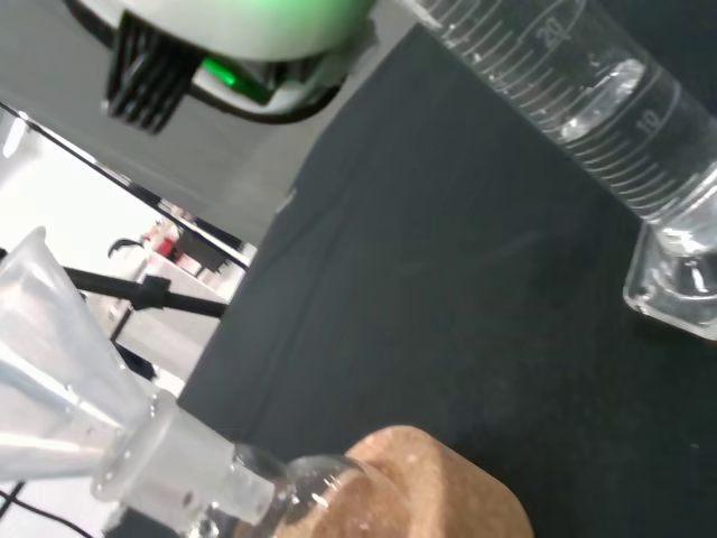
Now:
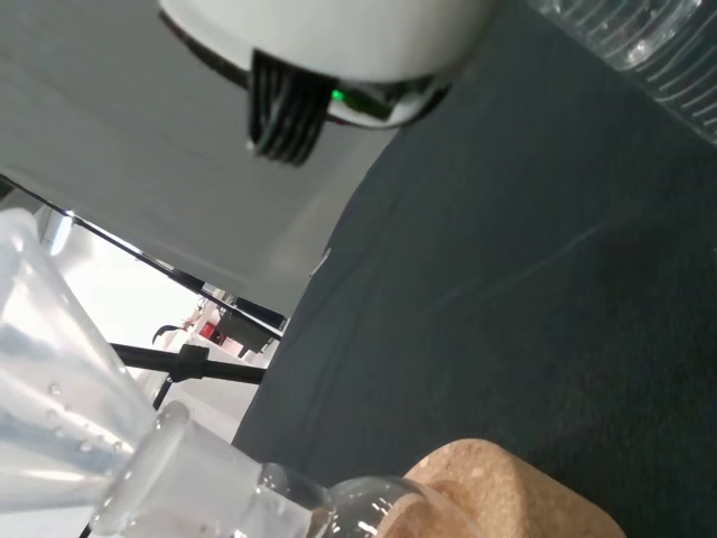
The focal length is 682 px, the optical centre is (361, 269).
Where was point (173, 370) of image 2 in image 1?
[134, 299]
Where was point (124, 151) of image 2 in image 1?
[87, 59]
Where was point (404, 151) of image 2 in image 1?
[376, 102]
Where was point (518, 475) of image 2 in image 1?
[443, 467]
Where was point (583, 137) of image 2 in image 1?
[539, 137]
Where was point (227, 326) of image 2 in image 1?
[185, 244]
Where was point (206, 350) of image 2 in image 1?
[169, 282]
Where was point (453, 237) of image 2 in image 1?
[414, 209]
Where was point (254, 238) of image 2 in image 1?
[218, 161]
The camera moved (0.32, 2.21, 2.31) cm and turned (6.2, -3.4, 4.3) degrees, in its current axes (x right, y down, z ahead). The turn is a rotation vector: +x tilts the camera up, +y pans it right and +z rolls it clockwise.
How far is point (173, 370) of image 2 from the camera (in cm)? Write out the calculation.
Match in image 1: (134, 299)
Lens distortion: small
Without the rotation = (134, 299) rotated by (-6.2, 3.4, -4.3) degrees = (181, 388)
Disparity in y = 388 - 370 = 18 px
Pixels from centre = 388 - 269 = 119 px
Depth = (focal length * move down - pixels from centre * move ahead) / disparity = (682 * 2.21 - 119 * 2.31) / 18 = (1507.22 - 274.89) / 18 = 1232.33 / 18 = 68.5 cm
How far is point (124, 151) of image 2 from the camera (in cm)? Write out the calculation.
Match in image 1: (87, 59)
Lens distortion: small
Without the rotation = (87, 59) rotated by (-6.2, 3.4, -4.3) degrees = (128, 160)
Disparity in y = 160 - 151 = 9 px, too small to triangulate
Estimated depth ≈ 187.1 cm
